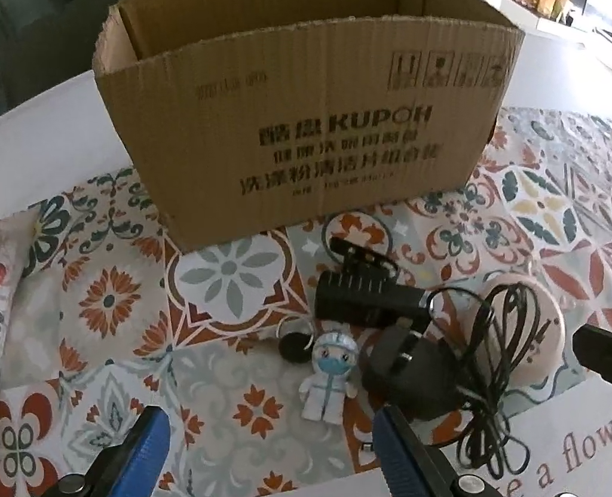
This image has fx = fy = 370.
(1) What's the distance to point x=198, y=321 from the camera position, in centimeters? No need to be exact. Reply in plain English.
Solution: The distance from the camera to point x=198, y=321 is 23 cm.
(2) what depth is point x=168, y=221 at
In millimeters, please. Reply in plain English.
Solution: The depth of point x=168, y=221 is 218 mm.
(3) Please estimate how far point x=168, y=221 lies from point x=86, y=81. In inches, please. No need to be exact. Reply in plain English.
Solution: The 3D distance between point x=168, y=221 and point x=86, y=81 comes to 16 in.
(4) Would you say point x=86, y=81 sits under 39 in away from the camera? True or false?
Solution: True
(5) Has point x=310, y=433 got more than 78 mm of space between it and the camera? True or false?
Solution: True
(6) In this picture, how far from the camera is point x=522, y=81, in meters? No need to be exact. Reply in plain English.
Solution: The camera sees point x=522, y=81 at a depth of 0.41 m.
